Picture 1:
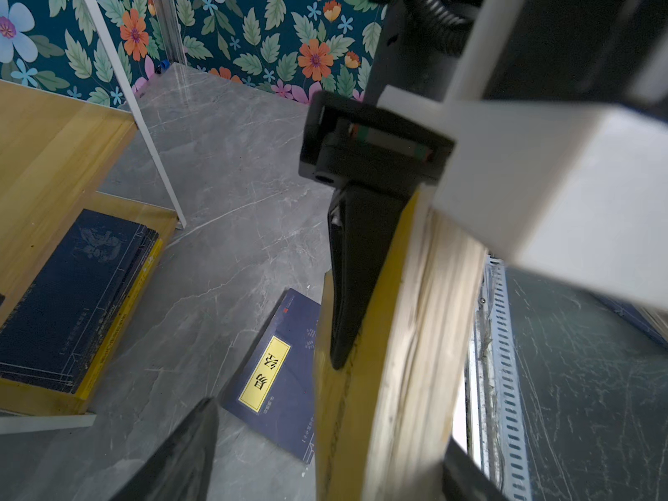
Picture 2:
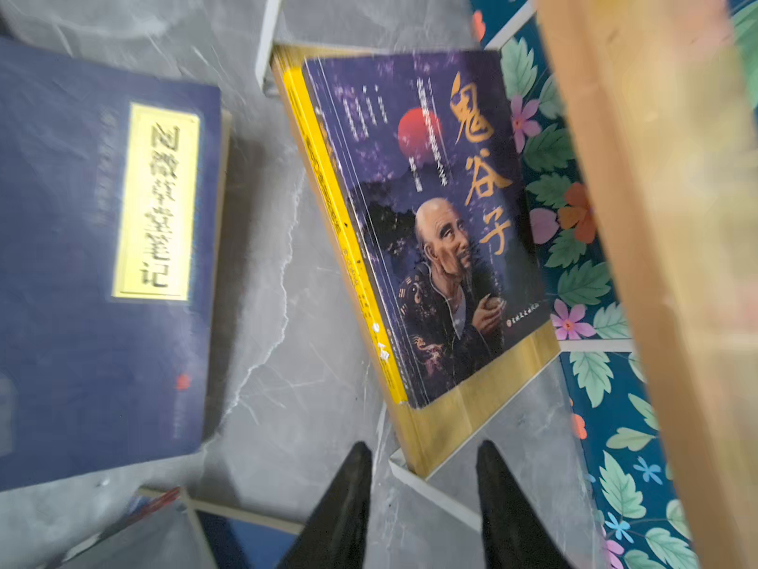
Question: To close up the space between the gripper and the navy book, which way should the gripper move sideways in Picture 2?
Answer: left

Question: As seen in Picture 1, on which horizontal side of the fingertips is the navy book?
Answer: left

